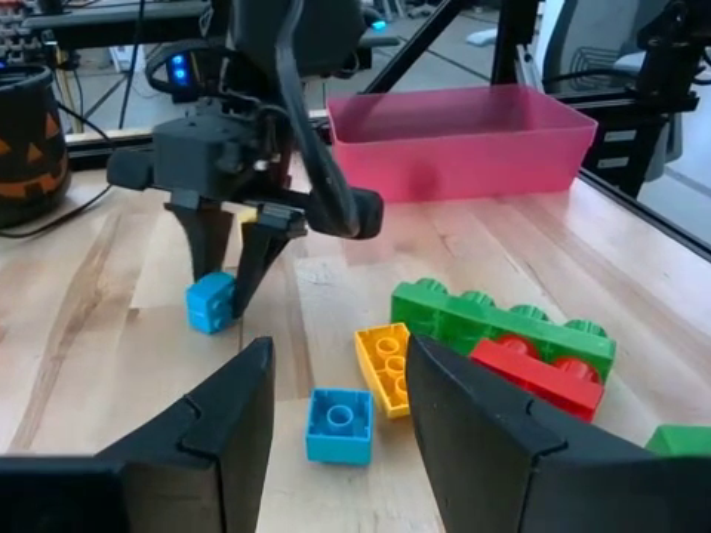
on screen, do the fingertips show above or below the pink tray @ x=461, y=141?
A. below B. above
A
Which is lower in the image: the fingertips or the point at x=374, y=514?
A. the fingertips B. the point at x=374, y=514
B
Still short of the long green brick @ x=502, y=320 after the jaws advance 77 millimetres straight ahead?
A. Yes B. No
A
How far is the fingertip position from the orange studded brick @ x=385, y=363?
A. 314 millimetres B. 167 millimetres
B
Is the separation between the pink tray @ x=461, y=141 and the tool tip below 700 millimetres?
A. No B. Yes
B
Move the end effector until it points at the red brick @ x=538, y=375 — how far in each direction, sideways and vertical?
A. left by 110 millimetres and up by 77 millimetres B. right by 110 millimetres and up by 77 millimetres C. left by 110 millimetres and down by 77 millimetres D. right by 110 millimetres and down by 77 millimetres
D
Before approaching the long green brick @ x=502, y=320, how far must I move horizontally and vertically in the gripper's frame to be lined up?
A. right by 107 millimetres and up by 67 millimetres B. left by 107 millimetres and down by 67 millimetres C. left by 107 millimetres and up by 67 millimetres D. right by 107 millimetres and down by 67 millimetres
D
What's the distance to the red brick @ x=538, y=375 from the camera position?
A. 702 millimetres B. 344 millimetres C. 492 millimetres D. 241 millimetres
D
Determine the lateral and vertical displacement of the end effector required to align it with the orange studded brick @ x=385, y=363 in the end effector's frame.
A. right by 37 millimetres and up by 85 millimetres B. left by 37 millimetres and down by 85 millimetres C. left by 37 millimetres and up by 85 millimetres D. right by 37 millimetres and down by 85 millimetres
D
